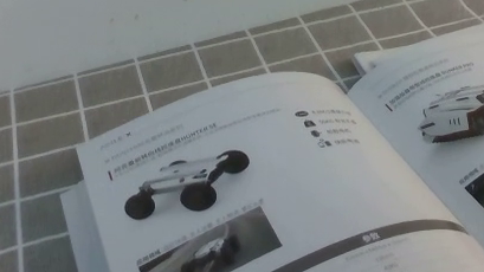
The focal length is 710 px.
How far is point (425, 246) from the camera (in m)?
0.375
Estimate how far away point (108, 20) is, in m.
0.587
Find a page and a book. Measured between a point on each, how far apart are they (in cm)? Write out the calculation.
Page: at (315, 218), depth: about 39.0 cm
Book: at (275, 190), depth: about 41.0 cm
Offset across the image: about 2.4 cm
Depth offset = 41.0 - 39.0 = 2.0 cm
Straight-line distance = sqrt(offset across the image^2 + depth offset^2) = sqrt(2.4^2 + 2.0^2) = 3.1 cm
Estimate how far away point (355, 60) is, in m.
0.598
